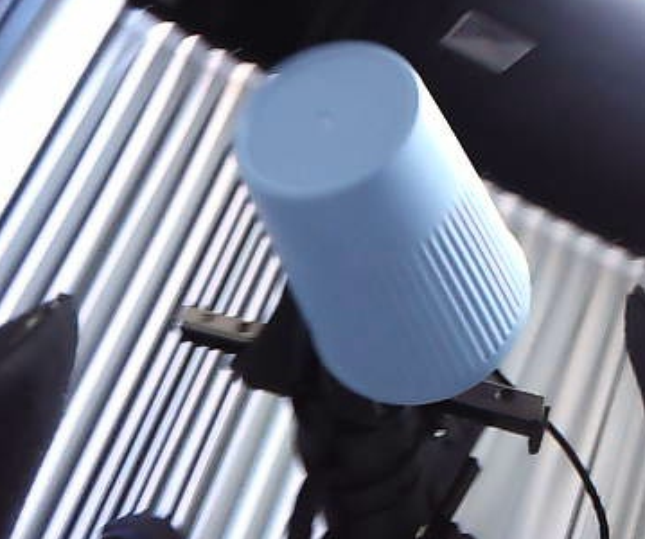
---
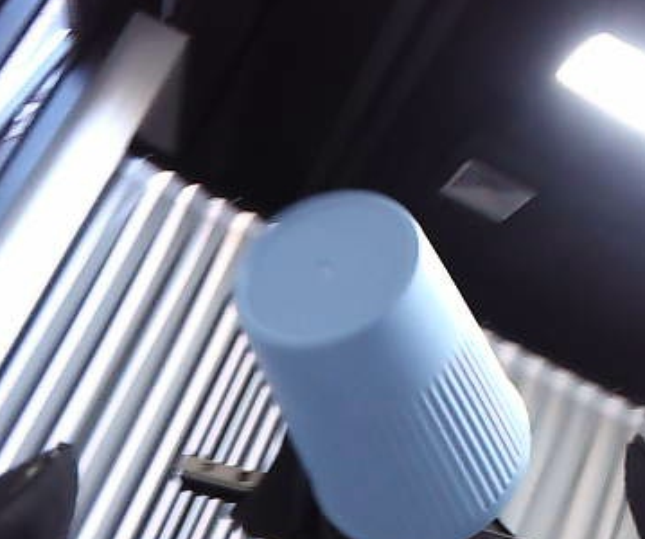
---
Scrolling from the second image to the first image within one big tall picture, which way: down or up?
Down.

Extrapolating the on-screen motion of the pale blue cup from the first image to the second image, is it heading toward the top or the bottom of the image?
The bottom.

